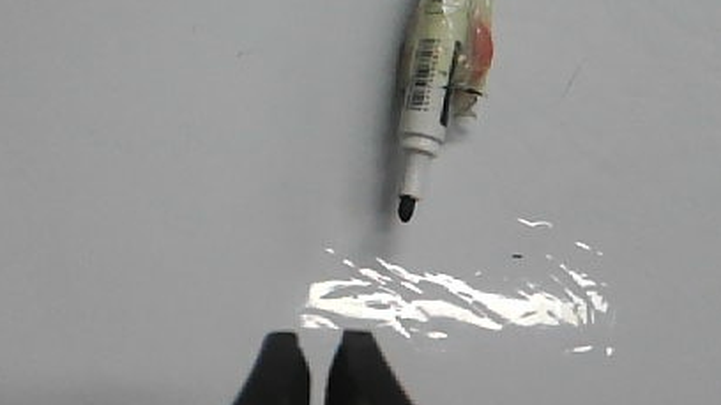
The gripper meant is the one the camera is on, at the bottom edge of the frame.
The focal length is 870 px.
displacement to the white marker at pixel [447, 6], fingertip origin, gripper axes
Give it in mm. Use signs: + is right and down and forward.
+43, -17, +177
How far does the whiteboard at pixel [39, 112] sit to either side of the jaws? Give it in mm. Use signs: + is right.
-87
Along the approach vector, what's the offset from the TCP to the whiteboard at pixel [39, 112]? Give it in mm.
170
